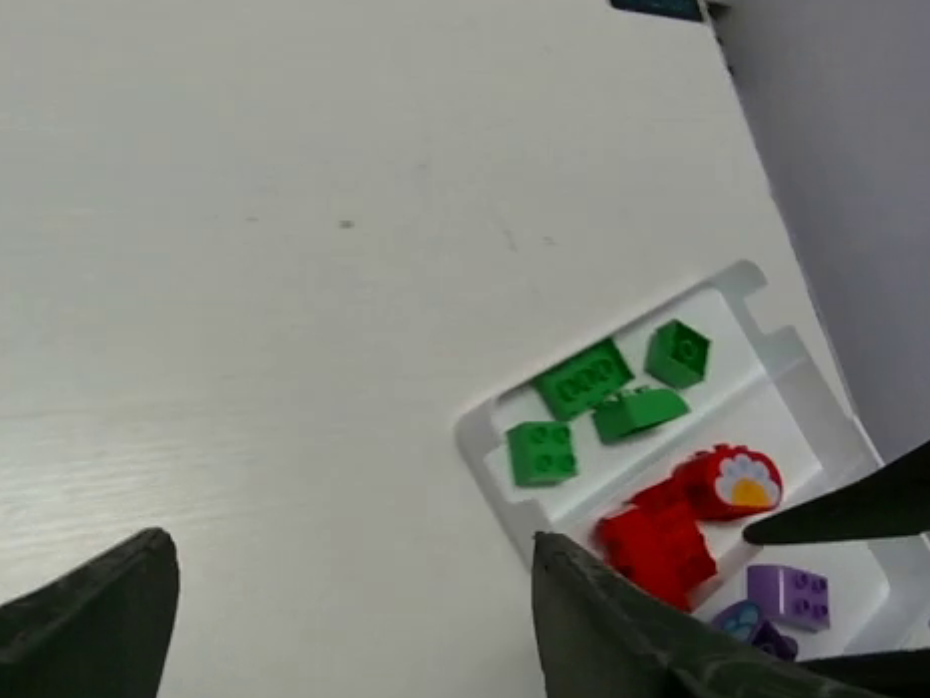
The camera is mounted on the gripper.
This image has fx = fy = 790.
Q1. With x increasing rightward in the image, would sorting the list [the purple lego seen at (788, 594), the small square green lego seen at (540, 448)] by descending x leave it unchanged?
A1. Yes

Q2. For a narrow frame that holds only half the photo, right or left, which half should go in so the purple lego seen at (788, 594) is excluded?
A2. Left

